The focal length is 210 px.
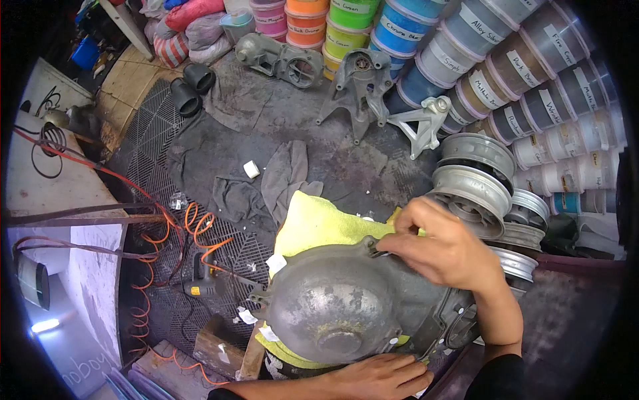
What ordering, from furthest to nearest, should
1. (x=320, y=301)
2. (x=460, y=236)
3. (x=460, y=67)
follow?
(x=460, y=67), (x=320, y=301), (x=460, y=236)

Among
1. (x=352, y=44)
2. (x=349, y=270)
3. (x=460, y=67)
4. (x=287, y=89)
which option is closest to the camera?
(x=349, y=270)

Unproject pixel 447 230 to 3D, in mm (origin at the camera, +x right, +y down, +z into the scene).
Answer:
(117, 31, 161)

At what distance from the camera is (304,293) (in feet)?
0.61

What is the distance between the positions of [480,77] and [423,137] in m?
0.34

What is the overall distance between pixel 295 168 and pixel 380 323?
61.8 cm

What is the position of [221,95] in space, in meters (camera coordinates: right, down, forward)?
(-0.435, -0.444, 0.738)

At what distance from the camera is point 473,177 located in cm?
50.3

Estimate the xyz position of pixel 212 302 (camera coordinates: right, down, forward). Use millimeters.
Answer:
(-453, 437, 683)

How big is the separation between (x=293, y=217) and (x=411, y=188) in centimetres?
66.5

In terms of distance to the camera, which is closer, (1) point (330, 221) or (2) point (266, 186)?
(1) point (330, 221)

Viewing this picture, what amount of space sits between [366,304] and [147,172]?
3.372 ft

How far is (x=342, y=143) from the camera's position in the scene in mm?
776

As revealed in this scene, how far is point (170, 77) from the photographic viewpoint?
0.74 m

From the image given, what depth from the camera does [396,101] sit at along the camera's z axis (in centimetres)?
75.0

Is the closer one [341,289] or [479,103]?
[341,289]

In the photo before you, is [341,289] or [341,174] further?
[341,174]

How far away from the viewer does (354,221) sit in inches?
10.78

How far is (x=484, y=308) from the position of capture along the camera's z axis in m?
0.17

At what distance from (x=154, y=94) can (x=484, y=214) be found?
5.313ft

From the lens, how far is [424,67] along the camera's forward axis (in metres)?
0.47

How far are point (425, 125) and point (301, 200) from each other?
0.61m

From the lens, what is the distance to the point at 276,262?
22.3cm
